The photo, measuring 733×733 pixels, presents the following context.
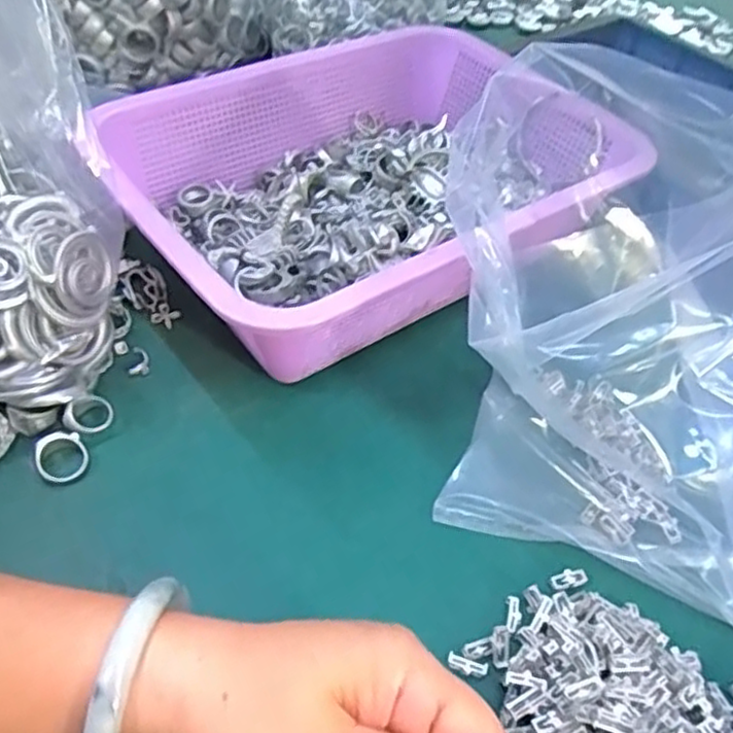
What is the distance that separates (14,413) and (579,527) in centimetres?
28.1

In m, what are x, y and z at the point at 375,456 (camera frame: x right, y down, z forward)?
(0.005, 0.047, 0.367)

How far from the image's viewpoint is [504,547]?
1.100 feet

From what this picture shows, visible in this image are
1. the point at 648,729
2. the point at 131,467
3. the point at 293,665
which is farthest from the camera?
the point at 131,467

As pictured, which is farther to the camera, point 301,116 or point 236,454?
point 301,116

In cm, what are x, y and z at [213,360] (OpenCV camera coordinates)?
(-8.7, -0.3, 40.4)

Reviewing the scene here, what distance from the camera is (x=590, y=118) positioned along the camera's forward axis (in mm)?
464

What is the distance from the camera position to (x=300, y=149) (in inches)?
19.86

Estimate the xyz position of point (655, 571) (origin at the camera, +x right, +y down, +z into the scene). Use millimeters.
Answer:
(132, 94, 325)

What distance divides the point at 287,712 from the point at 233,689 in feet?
0.061

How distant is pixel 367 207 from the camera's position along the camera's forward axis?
44.0 centimetres

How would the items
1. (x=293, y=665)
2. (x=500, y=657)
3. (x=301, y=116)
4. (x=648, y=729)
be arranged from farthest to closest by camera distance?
(x=301, y=116), (x=500, y=657), (x=648, y=729), (x=293, y=665)

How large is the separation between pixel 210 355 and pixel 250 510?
0.344 ft

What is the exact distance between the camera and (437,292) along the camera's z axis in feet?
1.321

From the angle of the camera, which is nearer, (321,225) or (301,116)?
(321,225)

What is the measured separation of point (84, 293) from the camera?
346mm

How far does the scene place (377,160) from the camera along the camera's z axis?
48.2 centimetres

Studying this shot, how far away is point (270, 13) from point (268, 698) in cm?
55.7

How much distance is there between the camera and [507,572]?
32.8cm

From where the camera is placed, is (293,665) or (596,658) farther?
(596,658)

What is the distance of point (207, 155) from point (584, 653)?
0.369 meters

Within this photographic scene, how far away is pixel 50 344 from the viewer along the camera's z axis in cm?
34.2

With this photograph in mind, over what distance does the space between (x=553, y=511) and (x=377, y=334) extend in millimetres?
135
